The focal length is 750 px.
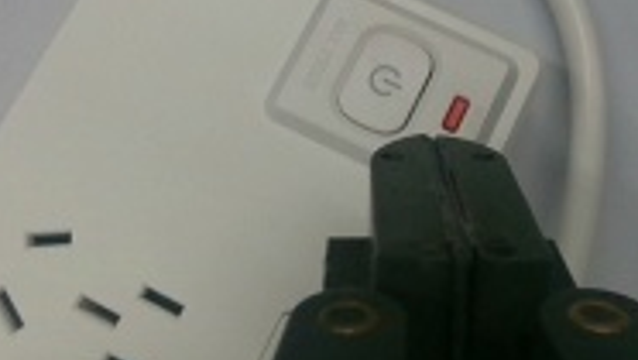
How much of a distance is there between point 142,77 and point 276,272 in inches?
1.73

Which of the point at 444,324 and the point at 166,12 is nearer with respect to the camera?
the point at 444,324

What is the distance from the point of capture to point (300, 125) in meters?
0.134

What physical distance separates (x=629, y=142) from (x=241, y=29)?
0.083 metres

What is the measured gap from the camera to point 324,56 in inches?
5.31

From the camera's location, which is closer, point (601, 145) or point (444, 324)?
point (444, 324)

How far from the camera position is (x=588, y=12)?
151 millimetres

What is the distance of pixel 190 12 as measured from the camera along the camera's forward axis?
141 mm

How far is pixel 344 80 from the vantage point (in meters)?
0.134

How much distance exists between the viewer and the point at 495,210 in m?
0.081

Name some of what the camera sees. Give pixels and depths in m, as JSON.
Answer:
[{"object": "switch button", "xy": [385, 77], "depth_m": 0.132}, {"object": "power strip", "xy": [104, 258], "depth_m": 0.134}]

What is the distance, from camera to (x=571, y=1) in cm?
15.1

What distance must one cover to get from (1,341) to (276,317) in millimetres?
48

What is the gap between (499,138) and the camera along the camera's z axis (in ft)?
0.430

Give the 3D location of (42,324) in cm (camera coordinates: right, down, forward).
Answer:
(-4.7, 2.5, 13.3)

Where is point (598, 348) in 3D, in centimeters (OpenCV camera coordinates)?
(2.5, 1.5, 6.5)

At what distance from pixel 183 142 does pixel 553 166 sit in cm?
7.5
